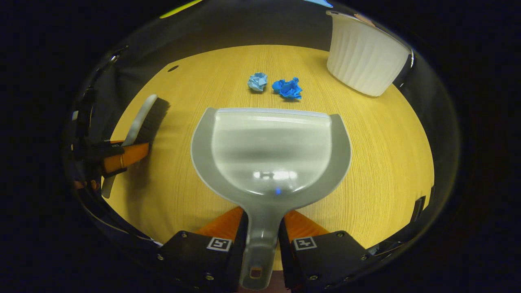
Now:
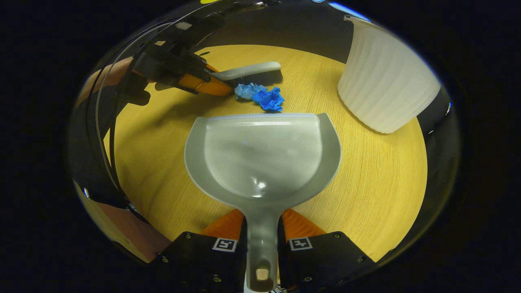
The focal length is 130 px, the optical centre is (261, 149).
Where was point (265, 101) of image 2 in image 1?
[285, 89]
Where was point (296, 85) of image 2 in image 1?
[293, 72]
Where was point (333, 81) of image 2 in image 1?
[316, 63]
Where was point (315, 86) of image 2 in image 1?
[307, 70]
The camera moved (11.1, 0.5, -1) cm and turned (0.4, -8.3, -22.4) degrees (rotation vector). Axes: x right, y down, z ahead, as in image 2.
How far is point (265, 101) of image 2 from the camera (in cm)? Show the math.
In image 1: (285, 89)
Lens distortion: too large to triangulate
Depth by eye ≈ 21.5 cm
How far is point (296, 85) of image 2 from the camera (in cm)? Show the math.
In image 1: (293, 72)
Lens distortion: too large to triangulate
Depth by eye ≈ 25.3 cm
